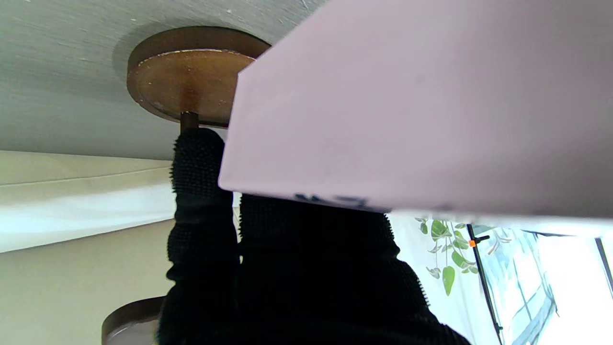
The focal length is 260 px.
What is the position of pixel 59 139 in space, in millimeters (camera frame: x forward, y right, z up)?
(280, -275, 33)

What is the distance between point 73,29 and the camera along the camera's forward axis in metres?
0.141

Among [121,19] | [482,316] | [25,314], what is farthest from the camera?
[482,316]

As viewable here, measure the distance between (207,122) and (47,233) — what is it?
10.15 inches

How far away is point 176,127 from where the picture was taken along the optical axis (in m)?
0.282

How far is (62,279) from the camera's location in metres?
0.307

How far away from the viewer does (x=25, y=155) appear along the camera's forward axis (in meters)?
0.311

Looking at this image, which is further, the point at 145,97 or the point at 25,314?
the point at 25,314

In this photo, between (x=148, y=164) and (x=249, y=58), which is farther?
(x=148, y=164)

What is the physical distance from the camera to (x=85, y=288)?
315 millimetres

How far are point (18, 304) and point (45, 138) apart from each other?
0.188 m

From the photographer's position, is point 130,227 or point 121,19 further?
point 130,227

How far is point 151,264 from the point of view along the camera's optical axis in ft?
1.183

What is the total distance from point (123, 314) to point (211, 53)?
0.558 feet

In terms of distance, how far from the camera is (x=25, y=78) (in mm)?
174

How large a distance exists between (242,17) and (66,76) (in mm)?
137

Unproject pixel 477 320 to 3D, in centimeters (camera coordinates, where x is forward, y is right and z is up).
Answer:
(89.9, 57.0, -52.1)

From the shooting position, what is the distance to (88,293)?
31.5cm

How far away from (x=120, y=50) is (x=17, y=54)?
5.8cm

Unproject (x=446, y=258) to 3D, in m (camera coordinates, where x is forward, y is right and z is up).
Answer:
(0.889, 0.454, -0.300)

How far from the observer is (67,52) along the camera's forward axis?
0.515 feet

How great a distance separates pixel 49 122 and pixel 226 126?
0.161 m

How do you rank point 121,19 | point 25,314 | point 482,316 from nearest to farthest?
point 121,19, point 25,314, point 482,316
